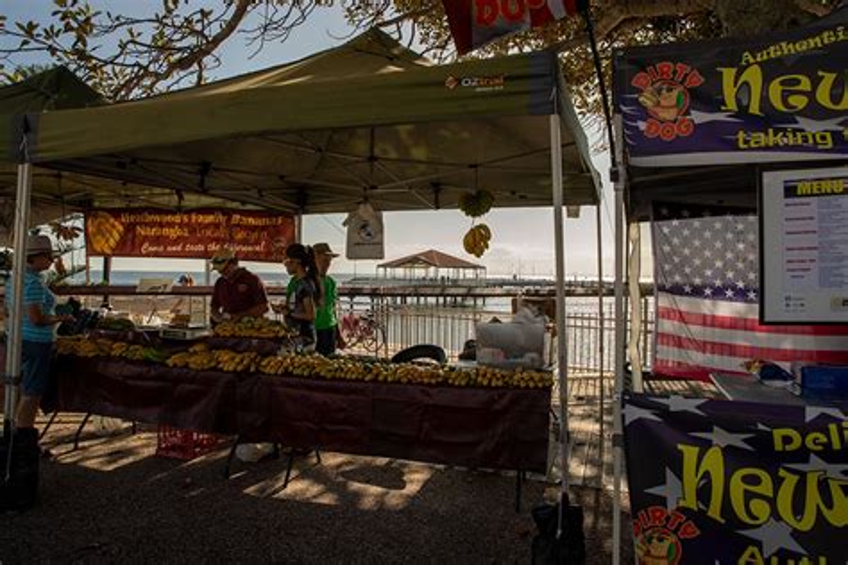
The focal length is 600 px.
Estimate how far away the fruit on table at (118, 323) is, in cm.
570.7
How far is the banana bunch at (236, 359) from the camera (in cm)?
458.2
